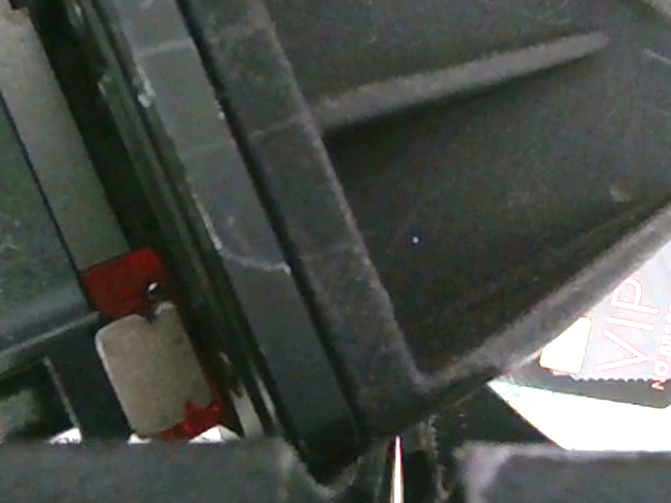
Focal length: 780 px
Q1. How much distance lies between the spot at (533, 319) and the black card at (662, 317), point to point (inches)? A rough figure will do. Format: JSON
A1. {"estimate_in": 4}

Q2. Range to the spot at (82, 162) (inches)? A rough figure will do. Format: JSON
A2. {"estimate_in": 3}

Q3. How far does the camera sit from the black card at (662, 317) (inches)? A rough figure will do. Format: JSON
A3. {"estimate_in": 6}

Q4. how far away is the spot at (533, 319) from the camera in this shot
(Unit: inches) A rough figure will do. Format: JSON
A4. {"estimate_in": 3}

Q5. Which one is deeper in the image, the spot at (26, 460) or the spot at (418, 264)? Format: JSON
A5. {"estimate": "spot at (418, 264)"}

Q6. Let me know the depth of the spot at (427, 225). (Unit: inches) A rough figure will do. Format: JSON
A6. {"estimate_in": 3}

